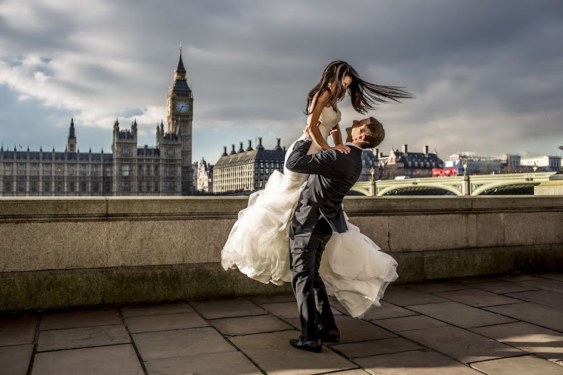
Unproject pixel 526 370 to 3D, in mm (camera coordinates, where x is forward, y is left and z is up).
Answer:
(2871, -1326, -991)

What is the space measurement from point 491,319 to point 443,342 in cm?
81

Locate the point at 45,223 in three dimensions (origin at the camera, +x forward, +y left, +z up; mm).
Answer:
(4504, 2006, -306)

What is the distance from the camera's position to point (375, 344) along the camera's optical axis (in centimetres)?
336

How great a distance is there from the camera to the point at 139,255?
4.77 metres

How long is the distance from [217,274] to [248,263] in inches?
61.1

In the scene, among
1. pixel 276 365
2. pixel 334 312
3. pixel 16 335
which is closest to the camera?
pixel 276 365

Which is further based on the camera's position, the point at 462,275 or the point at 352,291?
the point at 462,275

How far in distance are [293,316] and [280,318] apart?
0.11m

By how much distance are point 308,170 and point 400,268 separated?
287 cm

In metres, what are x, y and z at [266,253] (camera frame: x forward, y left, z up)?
(3.42, 0.09, -0.43)

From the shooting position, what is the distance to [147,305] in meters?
4.54

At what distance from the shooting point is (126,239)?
15.5 feet

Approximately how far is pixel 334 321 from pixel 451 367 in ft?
2.60

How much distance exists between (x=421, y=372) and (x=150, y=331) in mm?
1848

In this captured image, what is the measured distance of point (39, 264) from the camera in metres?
4.48

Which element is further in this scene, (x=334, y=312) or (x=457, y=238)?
(x=457, y=238)

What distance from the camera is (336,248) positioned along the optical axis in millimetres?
3463

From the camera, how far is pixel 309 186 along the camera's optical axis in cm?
331

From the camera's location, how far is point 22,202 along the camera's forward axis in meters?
4.44

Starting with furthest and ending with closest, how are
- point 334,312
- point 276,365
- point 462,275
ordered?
1. point 462,275
2. point 334,312
3. point 276,365

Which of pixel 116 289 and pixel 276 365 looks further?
pixel 116 289

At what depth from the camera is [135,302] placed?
4633 millimetres
